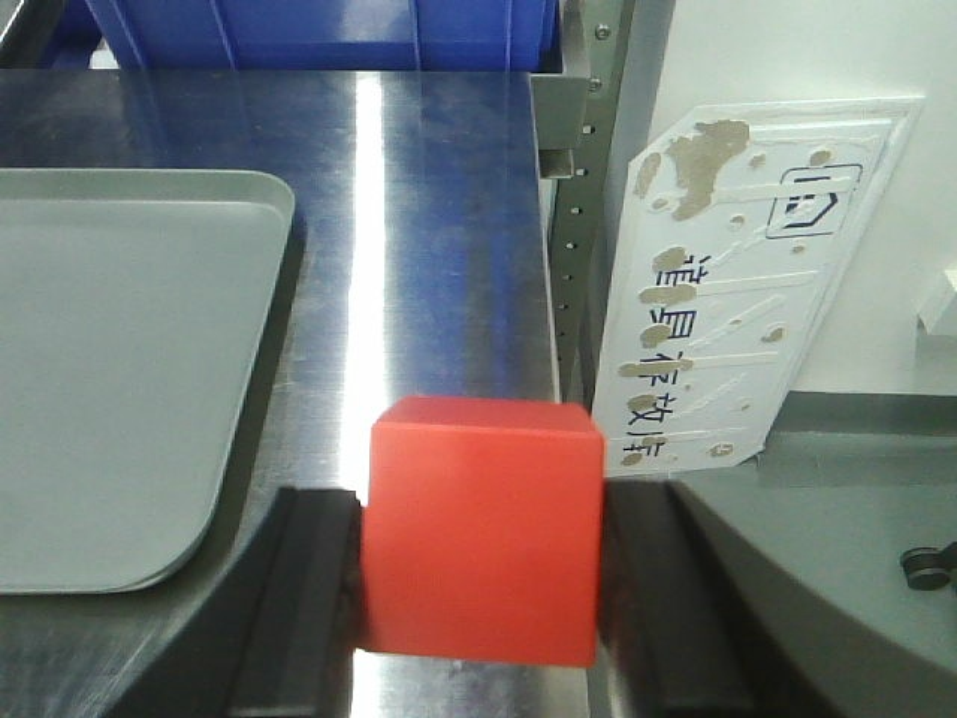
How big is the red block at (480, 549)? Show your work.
Actual size ~ 3.8 cm
Edges: (475, 659), (487, 399)
Size in pixels = sqrt((487 - 475)**2 + (659 - 399)**2) = 260 px
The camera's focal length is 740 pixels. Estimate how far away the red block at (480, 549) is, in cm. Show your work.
Depth = focal length * actual size / size in pixels = 740 * 3.8 / 260 = 10.8 cm
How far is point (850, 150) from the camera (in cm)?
82.8
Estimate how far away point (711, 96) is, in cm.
77.9
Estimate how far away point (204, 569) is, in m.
0.283
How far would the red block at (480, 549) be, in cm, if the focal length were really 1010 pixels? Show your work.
Depth = focal length * actual size / size in pixels = 1010 * 3.8 / 260 = 14.8 cm
